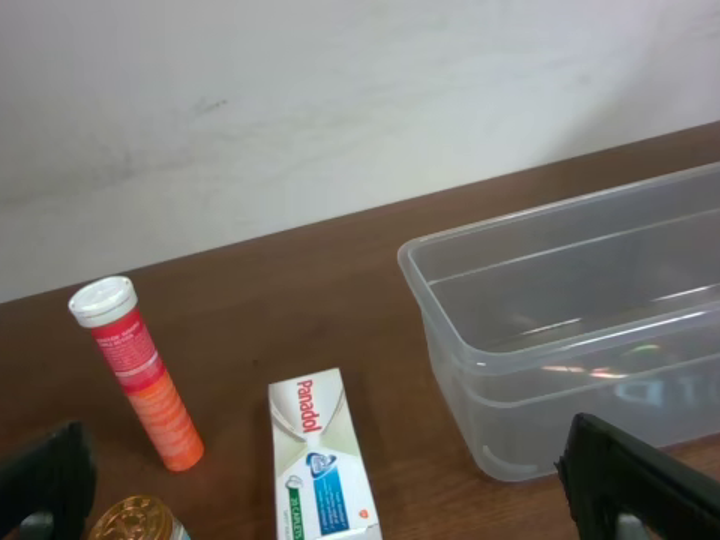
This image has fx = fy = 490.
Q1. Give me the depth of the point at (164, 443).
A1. 30.1 cm or so.

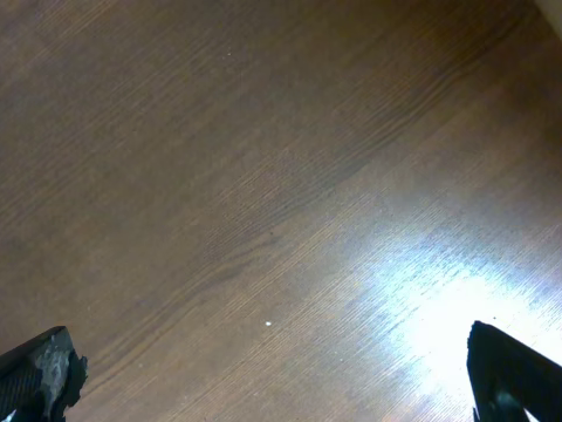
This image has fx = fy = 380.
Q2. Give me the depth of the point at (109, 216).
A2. 35.4 cm or so.

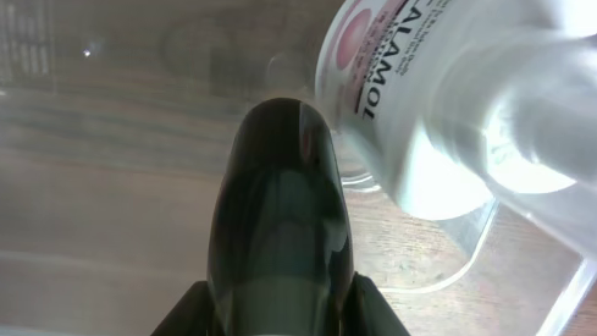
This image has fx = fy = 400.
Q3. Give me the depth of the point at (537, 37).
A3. 7.6 cm or so.

